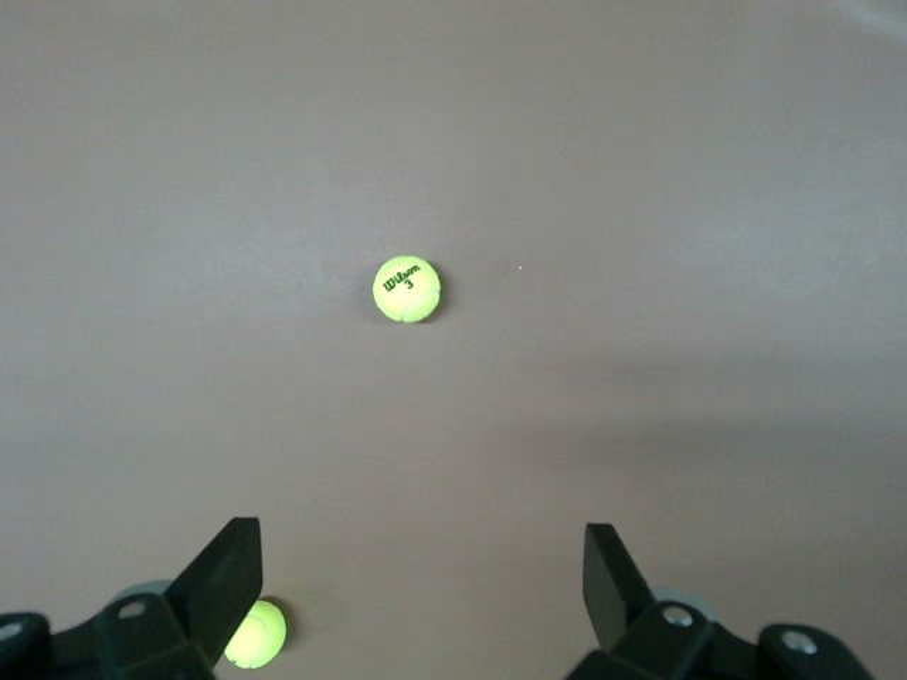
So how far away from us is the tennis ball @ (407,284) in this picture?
54.2 cm.
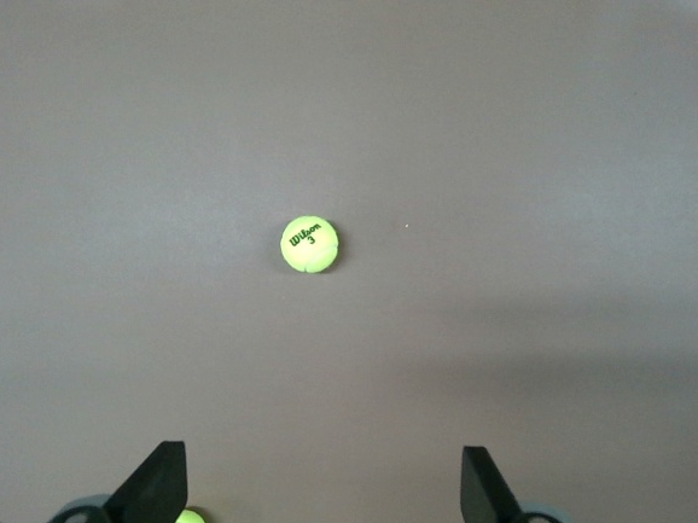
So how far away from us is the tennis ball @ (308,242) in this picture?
54.0 cm.
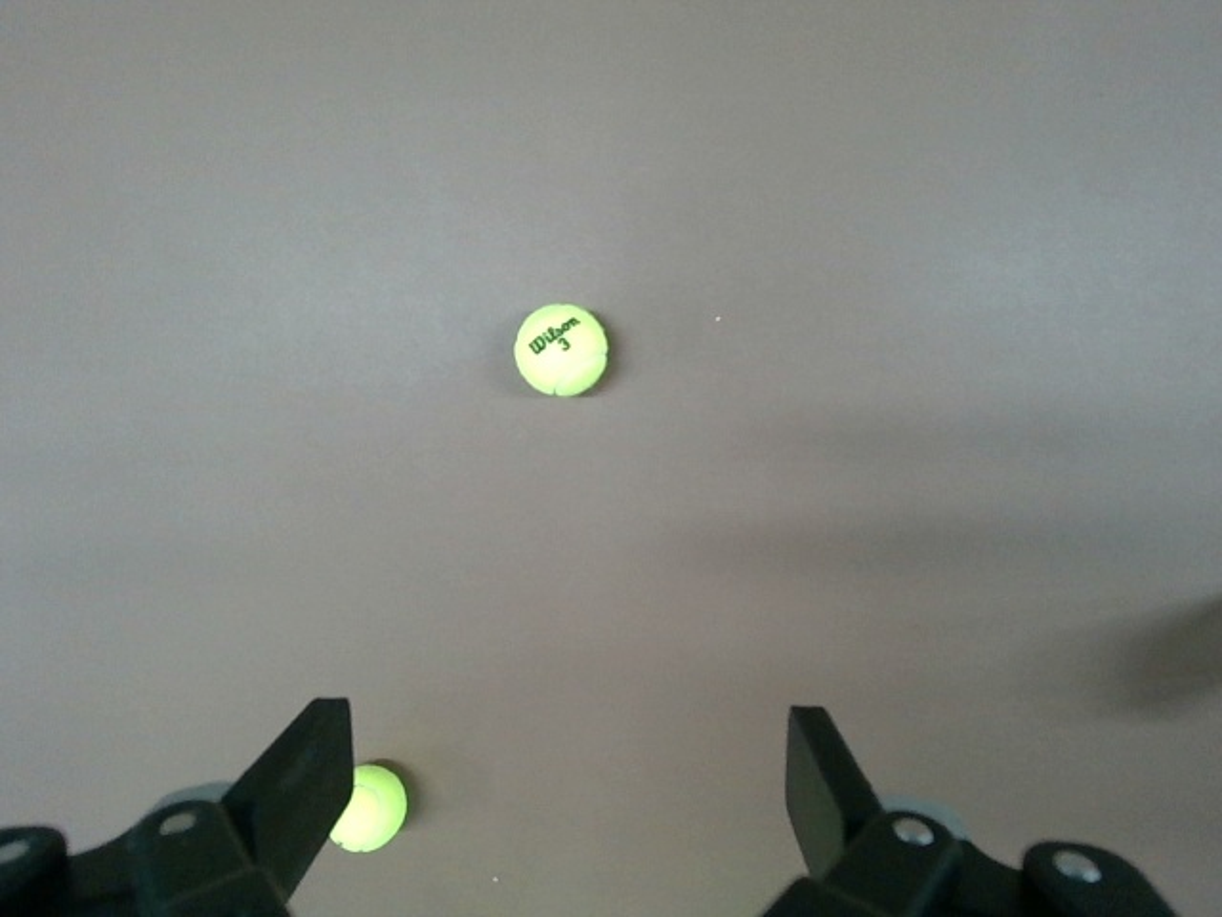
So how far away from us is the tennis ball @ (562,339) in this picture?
52.9 cm.
